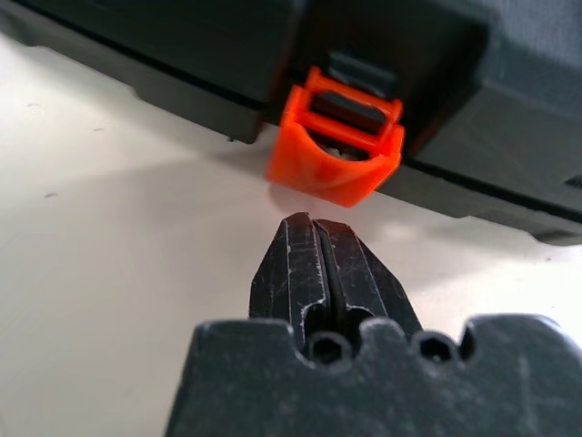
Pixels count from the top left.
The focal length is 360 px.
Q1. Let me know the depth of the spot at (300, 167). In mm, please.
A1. 86 millimetres

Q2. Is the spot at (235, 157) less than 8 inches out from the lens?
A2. yes

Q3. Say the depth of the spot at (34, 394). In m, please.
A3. 0.091 metres

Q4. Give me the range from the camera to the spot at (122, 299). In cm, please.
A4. 10.1 centimetres

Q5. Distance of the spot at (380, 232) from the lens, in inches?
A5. 4.6 inches

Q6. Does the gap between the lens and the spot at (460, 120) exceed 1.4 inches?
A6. yes

